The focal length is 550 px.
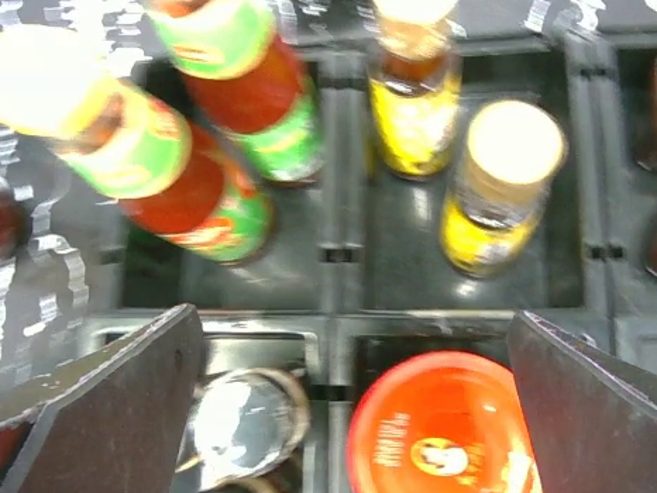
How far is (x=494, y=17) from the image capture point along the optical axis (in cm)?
36.0

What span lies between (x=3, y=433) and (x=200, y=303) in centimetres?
27.7

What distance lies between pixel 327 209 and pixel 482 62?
13.5 centimetres

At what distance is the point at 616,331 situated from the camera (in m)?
0.227

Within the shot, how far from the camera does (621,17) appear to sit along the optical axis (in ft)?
1.132

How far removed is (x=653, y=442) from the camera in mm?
71

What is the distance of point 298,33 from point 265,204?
5.33 inches

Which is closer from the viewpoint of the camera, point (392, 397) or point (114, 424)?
point (114, 424)

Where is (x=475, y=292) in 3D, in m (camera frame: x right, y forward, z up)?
(0.087, 0.321, -0.027)

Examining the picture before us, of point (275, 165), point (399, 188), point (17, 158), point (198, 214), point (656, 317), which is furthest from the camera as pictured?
point (17, 158)

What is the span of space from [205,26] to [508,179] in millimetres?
124

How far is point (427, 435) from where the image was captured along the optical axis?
0.575 ft

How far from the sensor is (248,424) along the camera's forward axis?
0.216 metres

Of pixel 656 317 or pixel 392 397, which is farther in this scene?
pixel 656 317

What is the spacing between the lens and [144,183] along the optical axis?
0.723 feet

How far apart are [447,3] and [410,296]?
174 mm

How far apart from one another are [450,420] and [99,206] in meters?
0.290

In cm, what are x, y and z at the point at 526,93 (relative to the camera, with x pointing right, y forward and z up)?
(12.3, 33.7, 9.5)

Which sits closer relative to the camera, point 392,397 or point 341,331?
point 392,397

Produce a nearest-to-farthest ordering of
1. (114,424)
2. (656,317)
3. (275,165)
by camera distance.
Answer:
(114,424), (656,317), (275,165)

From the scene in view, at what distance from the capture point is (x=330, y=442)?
0.239 meters

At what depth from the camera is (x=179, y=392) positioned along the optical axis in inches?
5.34

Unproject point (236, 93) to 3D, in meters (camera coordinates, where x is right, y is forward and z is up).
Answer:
(-0.040, 0.243, 0.066)
